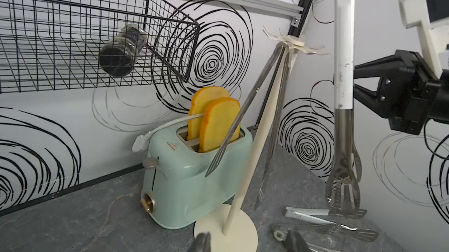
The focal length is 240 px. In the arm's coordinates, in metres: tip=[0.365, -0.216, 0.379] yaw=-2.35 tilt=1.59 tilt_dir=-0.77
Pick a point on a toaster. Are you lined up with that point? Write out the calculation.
Toaster: at (181, 194)
Spot straight below the gripper: below the image
Offset right in the image ≈ -0.043 m
Offset up in the image ≈ 0.261 m
Image right, in the arm's axes = (cos(yaw), sin(yaw)) = (cos(-2.35), sin(-2.35)) = (-0.703, -0.711)
Image up, in the arm's axes = (-sin(yaw), cos(yaw)) = (0.711, -0.703)
Move = offset right × image right + offset up × image up = -0.043 × (-0.703, -0.711) + 0.261 × (0.711, -0.703) = (0.216, -0.153) m
Target = tip + move = (0.365, -0.216) + (0.216, -0.153) = (0.581, -0.369) m
Length of the move = √(0.216² + (-0.153)²) = 0.265 m
Lined up (within 0.02 m)? 0.265 ≥ 0.02, so no
